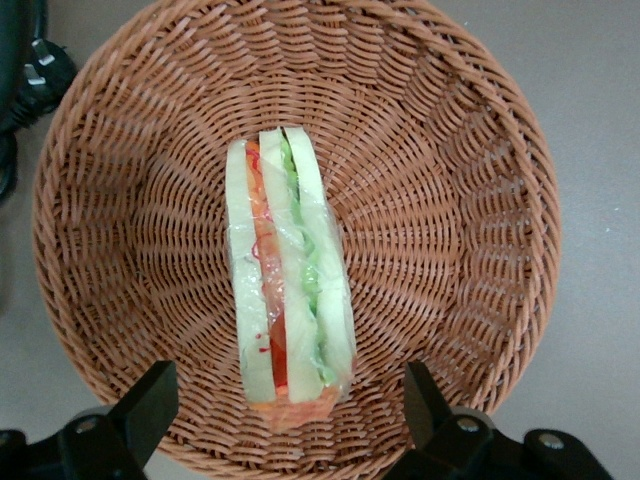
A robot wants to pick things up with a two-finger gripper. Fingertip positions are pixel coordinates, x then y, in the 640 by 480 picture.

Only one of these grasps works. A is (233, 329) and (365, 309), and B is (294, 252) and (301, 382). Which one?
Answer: A

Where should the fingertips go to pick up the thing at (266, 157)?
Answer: [[216, 330], [382, 297]]

